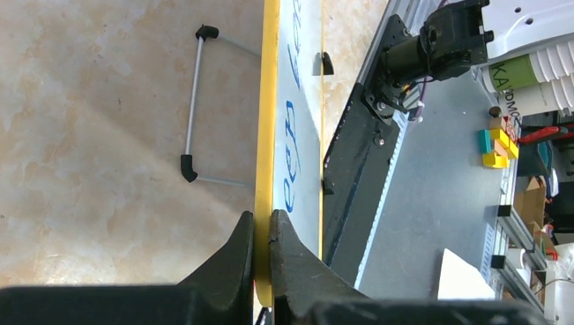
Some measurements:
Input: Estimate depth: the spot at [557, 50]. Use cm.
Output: 73.6
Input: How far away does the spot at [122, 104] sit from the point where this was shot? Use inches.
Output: 12.2
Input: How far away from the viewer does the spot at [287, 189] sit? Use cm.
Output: 17.4
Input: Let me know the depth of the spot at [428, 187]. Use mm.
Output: 659
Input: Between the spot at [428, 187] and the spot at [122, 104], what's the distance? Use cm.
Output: 52.1
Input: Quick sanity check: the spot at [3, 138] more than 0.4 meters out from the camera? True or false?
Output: False.
